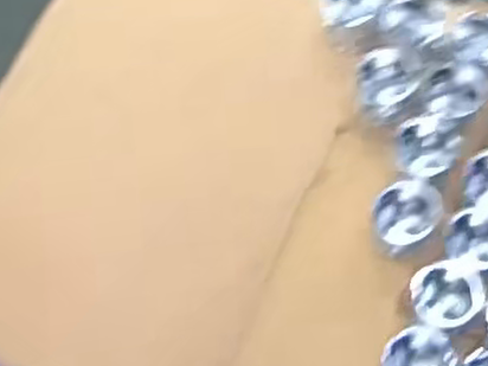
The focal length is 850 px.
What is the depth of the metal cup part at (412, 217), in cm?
128.8
